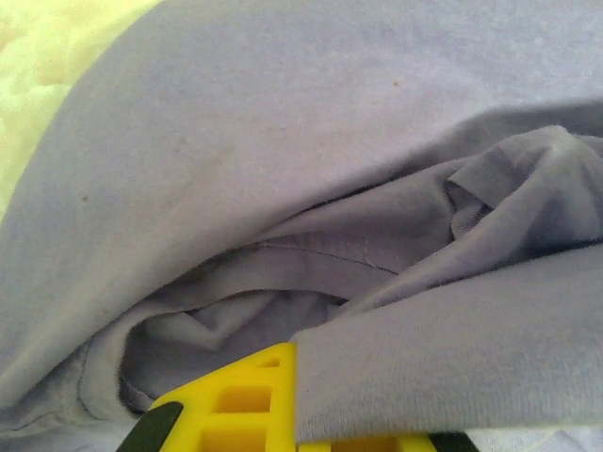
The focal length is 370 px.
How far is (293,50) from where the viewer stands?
156mm

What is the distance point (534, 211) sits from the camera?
101 millimetres

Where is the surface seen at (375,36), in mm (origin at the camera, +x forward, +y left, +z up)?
(158, -34, 83)

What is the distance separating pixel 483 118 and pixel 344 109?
2.21 inches

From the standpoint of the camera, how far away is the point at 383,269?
13.9 cm

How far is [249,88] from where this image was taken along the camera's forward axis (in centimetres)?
15.2

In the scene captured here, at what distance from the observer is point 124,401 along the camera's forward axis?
0.14m

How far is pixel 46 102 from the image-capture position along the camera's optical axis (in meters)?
0.17

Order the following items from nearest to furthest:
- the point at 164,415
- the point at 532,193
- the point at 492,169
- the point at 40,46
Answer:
the point at 164,415, the point at 532,193, the point at 492,169, the point at 40,46

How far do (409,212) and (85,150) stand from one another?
127 millimetres

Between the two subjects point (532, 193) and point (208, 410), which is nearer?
point (208, 410)

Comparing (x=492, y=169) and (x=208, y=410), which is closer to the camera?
(x=208, y=410)

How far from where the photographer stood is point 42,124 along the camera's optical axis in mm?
166

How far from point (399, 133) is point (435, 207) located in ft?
0.11

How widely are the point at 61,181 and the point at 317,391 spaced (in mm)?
129

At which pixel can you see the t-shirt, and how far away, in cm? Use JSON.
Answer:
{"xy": [283, 151], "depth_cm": 14.3}

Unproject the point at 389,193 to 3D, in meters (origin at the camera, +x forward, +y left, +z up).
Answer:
(0.135, -0.034, 0.013)

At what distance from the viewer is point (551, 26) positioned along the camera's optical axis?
15.7cm
